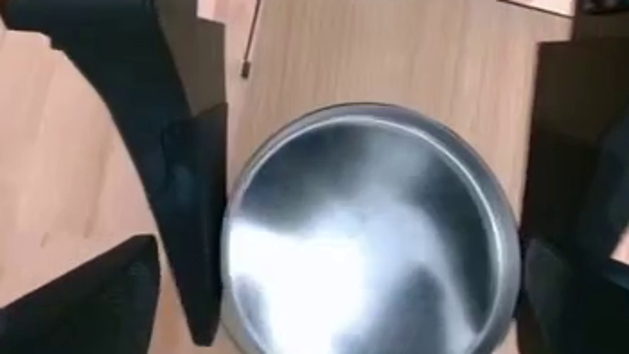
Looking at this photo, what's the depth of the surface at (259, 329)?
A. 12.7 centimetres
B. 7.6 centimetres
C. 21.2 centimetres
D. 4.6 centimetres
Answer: A
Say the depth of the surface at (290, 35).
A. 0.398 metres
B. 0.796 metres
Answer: A
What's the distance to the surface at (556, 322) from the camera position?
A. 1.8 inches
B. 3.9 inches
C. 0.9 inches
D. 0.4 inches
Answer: B
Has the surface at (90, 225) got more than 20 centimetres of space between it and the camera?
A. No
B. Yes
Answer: B
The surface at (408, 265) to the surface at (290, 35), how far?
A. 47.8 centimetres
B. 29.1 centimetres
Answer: B
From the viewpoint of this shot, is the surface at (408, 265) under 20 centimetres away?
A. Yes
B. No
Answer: A
